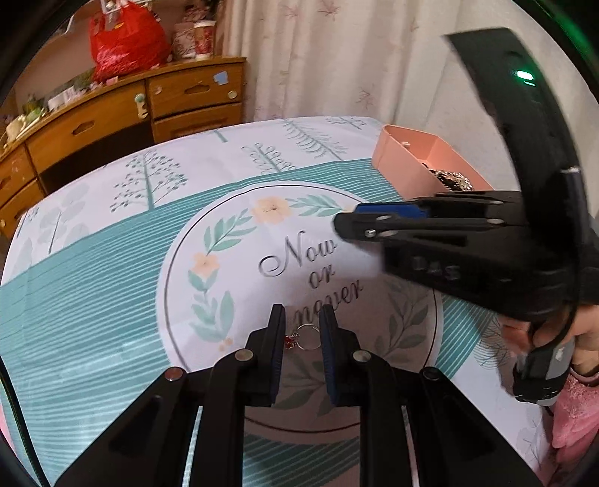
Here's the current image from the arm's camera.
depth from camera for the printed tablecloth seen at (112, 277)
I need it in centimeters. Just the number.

12.4

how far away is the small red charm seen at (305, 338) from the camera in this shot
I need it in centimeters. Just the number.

12.4

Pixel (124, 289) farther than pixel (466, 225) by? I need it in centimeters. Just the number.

4.6

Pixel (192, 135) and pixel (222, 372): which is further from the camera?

pixel (192, 135)

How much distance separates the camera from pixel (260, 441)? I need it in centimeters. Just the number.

8.5

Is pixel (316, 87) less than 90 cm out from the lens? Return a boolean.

true

